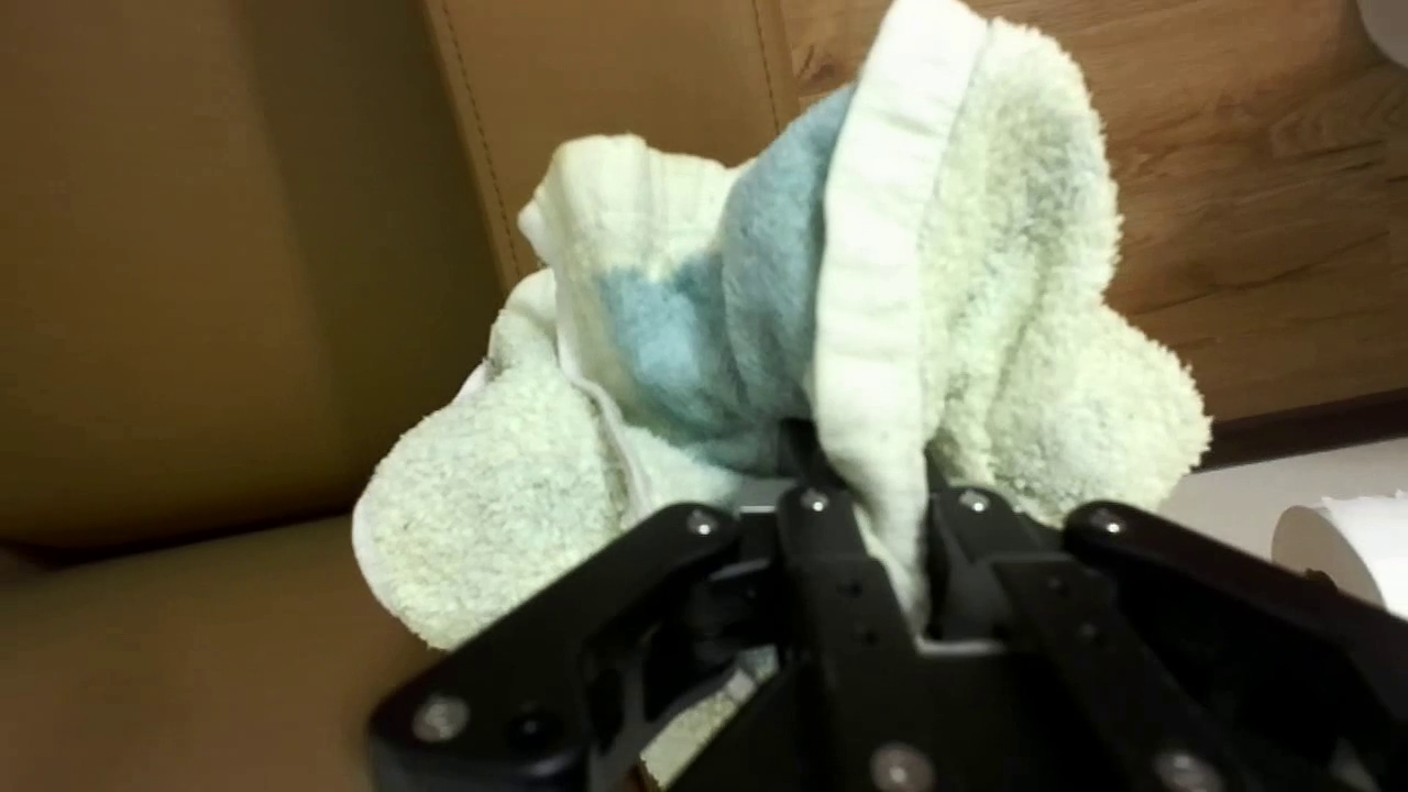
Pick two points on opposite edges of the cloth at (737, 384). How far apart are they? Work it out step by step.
Physical size ≈ 15.6 cm
Opposite edges: (358, 549), (1118, 220)
Size in pixels = √((1118 − 358)² + (549 − 220)²) = 828 px
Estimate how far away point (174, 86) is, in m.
0.472
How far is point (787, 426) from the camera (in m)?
0.160
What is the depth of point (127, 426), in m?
0.555
